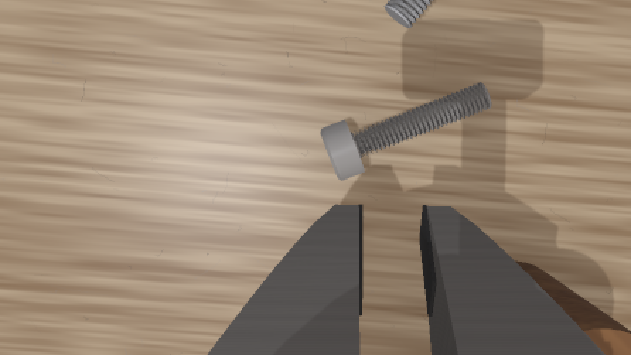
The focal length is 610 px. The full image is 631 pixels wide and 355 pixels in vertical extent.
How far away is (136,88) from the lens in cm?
21.5

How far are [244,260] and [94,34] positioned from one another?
3.70 inches

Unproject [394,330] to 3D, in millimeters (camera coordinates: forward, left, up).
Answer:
(221, -28, -55)

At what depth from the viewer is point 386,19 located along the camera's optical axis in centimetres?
21.1

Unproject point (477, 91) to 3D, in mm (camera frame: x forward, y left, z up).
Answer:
(200, -54, 29)

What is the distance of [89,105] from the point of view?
21.6cm

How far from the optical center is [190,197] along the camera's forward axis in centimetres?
21.8

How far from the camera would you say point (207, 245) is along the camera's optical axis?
0.720 ft

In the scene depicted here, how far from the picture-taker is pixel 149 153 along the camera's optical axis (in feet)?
0.713

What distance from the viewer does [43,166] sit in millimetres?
219

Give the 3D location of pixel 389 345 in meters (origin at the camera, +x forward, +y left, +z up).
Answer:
(0.221, -0.027, -0.061)

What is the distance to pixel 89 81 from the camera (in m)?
0.215

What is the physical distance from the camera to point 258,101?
215mm
